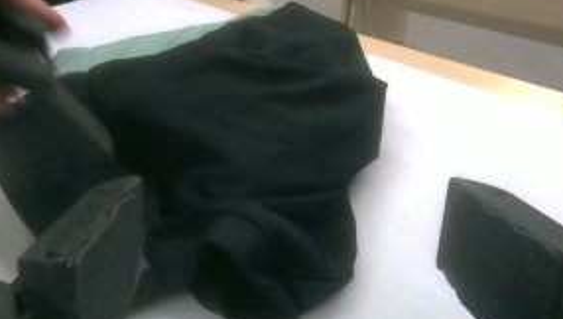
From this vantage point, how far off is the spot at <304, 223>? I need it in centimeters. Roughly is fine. Maybe 22 centimeters.
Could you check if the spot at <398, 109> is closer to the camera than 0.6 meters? yes
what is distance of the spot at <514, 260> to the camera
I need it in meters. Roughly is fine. Approximately 0.08 meters.
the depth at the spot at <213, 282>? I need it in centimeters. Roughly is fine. Around 20 centimeters.
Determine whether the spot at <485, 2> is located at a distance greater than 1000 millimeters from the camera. yes
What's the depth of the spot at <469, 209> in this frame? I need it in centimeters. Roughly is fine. Roughly 9 centimeters from the viewpoint.
